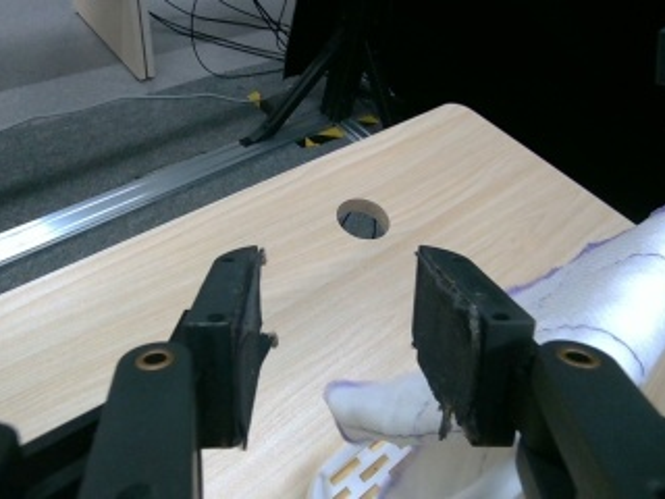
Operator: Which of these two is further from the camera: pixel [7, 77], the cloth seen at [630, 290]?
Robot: Pixel [7, 77].
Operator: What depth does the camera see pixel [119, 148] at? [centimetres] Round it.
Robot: Around 128 centimetres.
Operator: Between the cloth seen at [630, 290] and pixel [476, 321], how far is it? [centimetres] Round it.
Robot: Around 9 centimetres.
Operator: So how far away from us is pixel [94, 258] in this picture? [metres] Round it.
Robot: Around 0.33 metres.
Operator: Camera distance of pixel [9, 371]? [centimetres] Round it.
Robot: Around 27 centimetres.
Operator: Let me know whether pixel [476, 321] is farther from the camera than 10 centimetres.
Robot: No.
